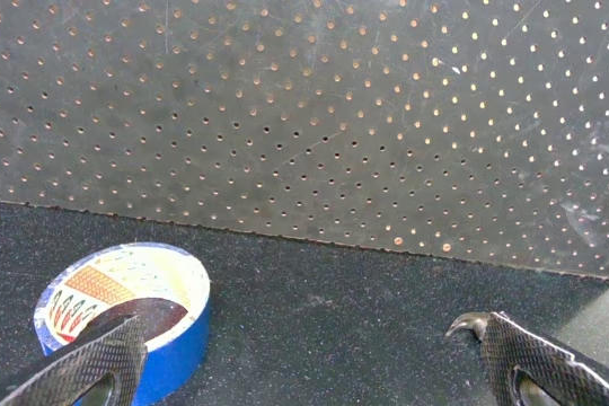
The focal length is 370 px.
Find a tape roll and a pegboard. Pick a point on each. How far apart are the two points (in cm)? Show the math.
Tape roll: at (142, 277), depth ~ 25.5 cm
Pegboard: at (448, 129), depth ~ 32.6 cm
Gap across the image ~ 26.5 cm
Depth gap = 32.6 - 25.5 = 7.1 cm
Distance = sqrt(gap across the image**2 + depth gap**2) = sqrt(26.5**2 + 7.1**2) = 27.4 cm
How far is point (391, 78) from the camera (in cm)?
30.6
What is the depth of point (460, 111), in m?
0.320
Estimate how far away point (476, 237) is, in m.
0.374
